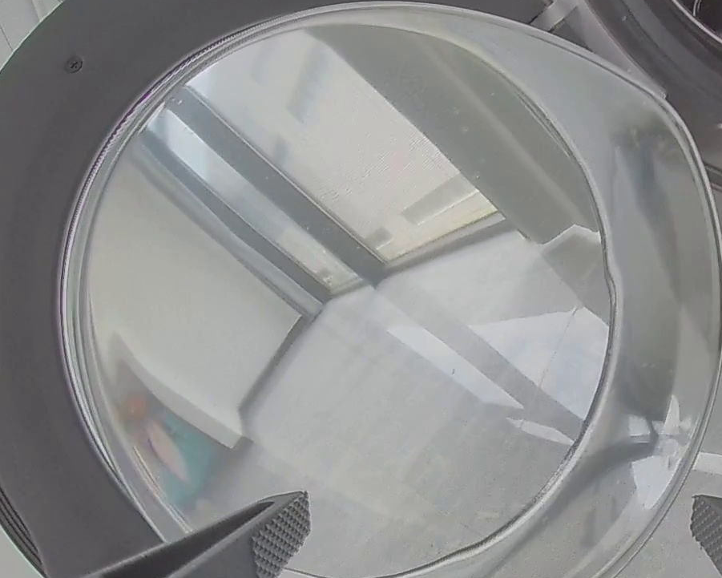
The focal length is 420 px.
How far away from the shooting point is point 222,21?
188 millimetres

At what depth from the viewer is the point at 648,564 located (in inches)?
14.05

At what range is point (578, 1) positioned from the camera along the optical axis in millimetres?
231

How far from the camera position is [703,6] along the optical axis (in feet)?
1.08
